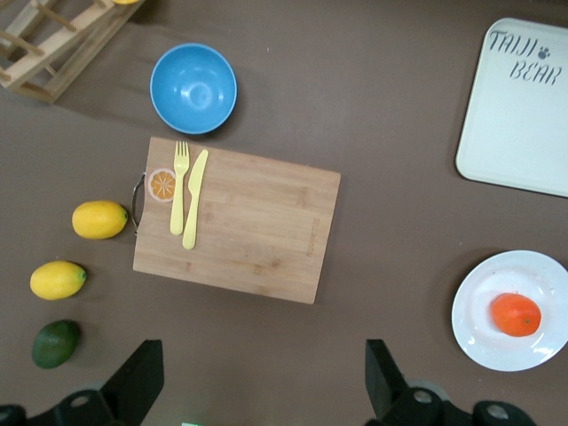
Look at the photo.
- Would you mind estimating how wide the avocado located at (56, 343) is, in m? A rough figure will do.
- Something like 0.07 m.
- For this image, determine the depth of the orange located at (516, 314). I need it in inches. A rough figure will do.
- Approximately 23 in.
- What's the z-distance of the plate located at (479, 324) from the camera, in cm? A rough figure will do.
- The camera is 63 cm from the plate located at (479, 324).
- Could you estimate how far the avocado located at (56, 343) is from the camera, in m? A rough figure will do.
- Roughly 0.59 m.
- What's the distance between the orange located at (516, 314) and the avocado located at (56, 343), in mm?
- I get 785 mm.
